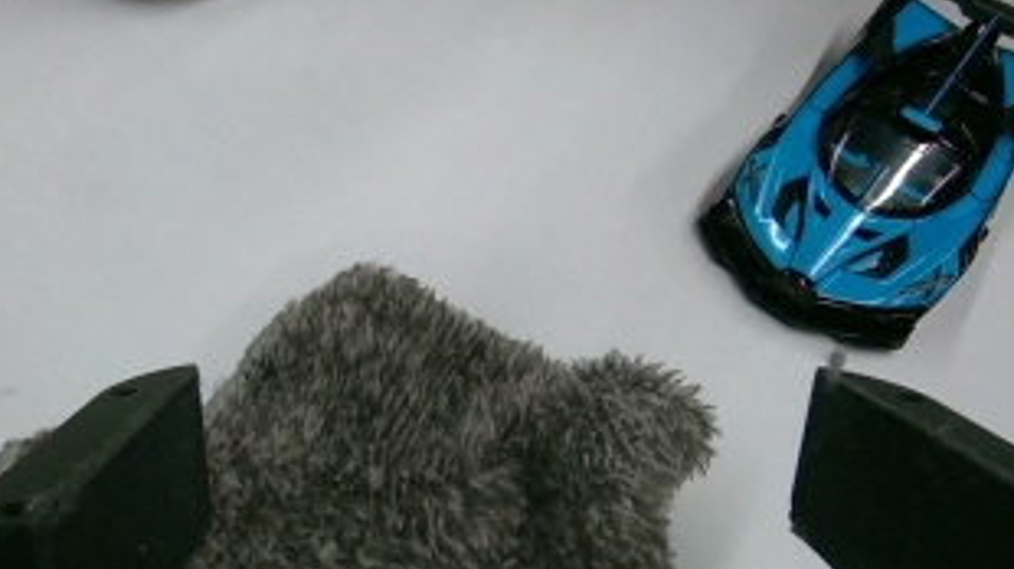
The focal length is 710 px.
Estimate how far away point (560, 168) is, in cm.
23.3
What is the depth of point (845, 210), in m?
0.201
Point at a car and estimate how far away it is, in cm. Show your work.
Location: (845, 224)
Endpoints: (809, 88), (987, 222)
Apparent span = √((987 - 809)² + (222 - 88)²) = 223 px
True span ≈ 6.6 cm
Distance = focal length × true span / apparent span = 710 × 6.6 / 223 = 21.0 cm
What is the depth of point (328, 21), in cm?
26.3
